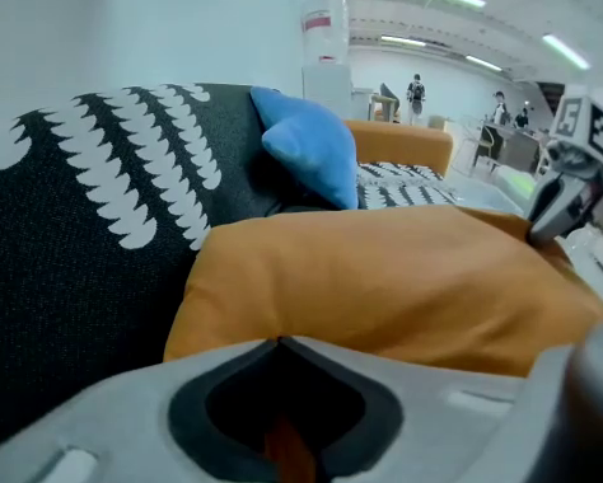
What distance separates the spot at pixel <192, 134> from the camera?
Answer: 21.9 cm
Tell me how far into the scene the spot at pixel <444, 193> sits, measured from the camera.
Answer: 51.4 cm
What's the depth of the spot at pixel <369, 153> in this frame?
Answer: 64.8 cm
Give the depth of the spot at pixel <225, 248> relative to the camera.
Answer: 14.8 cm
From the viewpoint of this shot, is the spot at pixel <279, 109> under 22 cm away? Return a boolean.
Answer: False
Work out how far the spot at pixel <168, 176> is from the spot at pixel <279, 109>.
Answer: 29.5 cm
